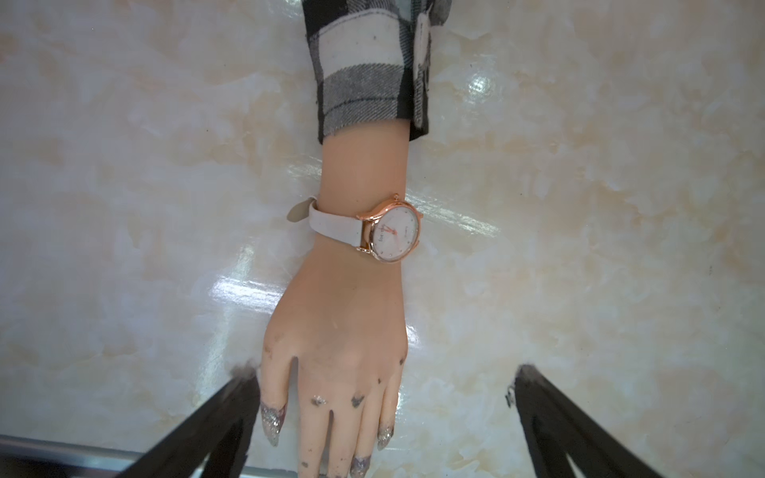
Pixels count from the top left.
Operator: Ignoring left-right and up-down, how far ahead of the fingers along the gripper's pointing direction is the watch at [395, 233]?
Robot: 4.9 cm forward.
